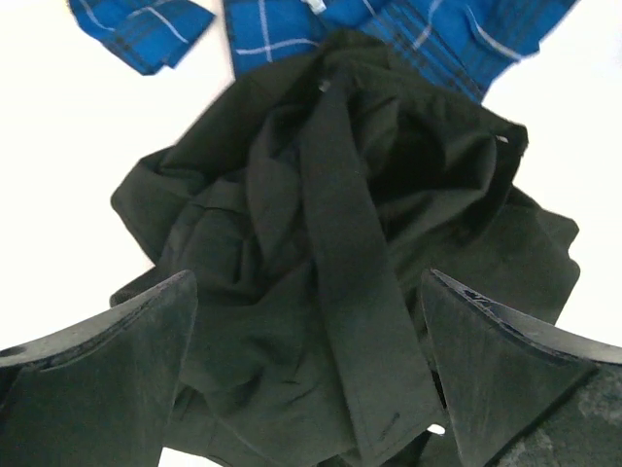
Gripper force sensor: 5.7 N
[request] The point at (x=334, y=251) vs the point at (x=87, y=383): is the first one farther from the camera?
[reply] yes
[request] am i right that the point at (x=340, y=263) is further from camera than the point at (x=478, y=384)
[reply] yes
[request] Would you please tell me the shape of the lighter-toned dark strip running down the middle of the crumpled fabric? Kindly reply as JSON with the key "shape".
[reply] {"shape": "long narrow band"}
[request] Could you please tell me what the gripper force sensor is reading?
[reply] It reads 5.7 N.
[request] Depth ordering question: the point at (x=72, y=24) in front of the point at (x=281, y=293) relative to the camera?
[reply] no
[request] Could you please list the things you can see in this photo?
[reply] I can see a crumpled dark garment or cloth, some blue plaid fabric, a white surface and two dark gripper fingers.
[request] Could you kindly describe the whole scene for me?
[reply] A crumpled piece of dark fabric lies on a white surface, with a long strip running down its middle. Blue plaid fabric with pale lines shows at the top of the view. Two dark gripper fingers reach in from the lower left and lower right.
